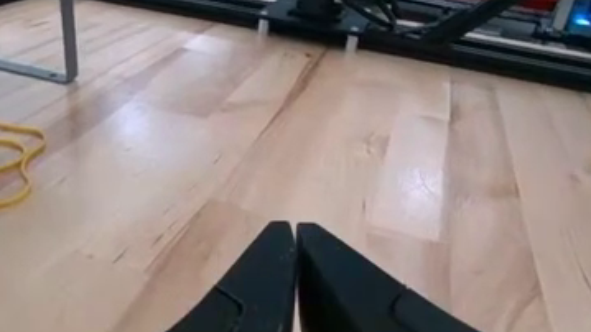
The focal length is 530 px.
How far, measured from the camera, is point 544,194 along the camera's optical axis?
380 millimetres

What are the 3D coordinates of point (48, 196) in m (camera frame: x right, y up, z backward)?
(-0.142, -0.017, -0.294)

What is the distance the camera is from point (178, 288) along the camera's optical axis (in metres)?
0.247

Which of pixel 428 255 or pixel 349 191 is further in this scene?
pixel 349 191

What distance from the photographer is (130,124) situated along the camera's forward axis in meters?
0.386

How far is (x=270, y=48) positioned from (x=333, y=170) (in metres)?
0.266

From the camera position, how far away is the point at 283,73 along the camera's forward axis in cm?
52.6

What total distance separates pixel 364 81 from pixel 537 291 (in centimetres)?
29.6

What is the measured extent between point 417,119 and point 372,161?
4.03 inches

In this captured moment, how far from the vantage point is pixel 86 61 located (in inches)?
19.15

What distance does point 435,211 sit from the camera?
342 millimetres

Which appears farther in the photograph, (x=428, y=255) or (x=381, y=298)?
(x=428, y=255)

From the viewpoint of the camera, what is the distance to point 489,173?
39.6 cm

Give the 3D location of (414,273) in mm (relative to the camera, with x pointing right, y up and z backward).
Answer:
(61, -56, -284)

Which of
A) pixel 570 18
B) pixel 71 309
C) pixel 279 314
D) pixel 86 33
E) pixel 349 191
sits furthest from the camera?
pixel 570 18

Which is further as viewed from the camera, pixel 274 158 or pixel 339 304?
pixel 274 158

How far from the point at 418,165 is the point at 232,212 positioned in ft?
0.504

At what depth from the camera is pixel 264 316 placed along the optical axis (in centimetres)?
6.7

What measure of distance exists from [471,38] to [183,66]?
1.132 ft

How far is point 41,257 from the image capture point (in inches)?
9.86

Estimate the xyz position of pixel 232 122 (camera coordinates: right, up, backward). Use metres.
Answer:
(-0.049, 0.034, -0.412)

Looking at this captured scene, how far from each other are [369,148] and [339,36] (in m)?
0.258

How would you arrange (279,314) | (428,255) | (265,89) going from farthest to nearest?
(265,89)
(428,255)
(279,314)
